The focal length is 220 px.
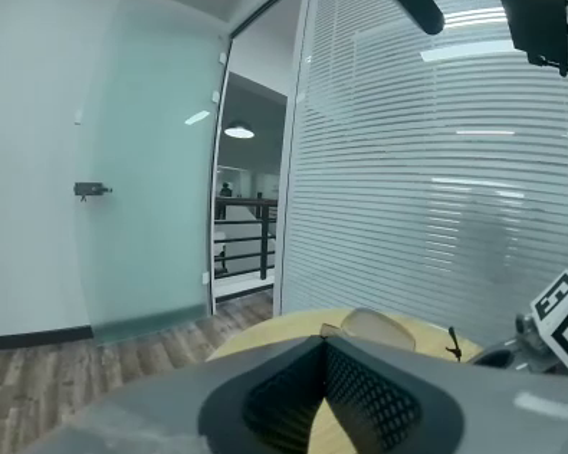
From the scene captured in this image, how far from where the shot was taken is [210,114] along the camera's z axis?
149.4cm

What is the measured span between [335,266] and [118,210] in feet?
4.365

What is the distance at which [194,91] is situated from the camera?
137.8 centimetres

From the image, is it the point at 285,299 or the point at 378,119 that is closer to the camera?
the point at 378,119

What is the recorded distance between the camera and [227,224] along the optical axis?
6.823ft

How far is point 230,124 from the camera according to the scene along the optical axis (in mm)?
2034

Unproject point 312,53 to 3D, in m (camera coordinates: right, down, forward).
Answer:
(0.102, -0.746, 0.775)

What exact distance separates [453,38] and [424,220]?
1.879ft

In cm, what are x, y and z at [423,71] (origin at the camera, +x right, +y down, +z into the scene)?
(40.5, -47.6, 48.2)

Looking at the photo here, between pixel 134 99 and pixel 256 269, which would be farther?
pixel 256 269

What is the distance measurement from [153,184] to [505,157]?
1.715 metres

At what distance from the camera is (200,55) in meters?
1.331

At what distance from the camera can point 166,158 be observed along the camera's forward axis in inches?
53.58

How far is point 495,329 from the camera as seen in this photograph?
1.265ft

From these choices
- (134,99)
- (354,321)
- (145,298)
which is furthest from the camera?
(145,298)

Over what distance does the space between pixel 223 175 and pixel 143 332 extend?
1.549 m

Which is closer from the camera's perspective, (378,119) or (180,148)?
(378,119)

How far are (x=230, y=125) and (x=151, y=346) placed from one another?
78.06 inches

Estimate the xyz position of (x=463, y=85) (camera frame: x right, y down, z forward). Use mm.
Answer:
(480, -395, 406)

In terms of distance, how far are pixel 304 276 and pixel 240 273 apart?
1.561 meters

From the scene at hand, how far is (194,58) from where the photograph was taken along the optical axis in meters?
1.313

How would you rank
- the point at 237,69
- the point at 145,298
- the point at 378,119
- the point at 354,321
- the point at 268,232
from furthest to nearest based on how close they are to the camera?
the point at 268,232
the point at 237,69
the point at 145,298
the point at 378,119
the point at 354,321

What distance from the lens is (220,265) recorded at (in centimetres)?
210.5
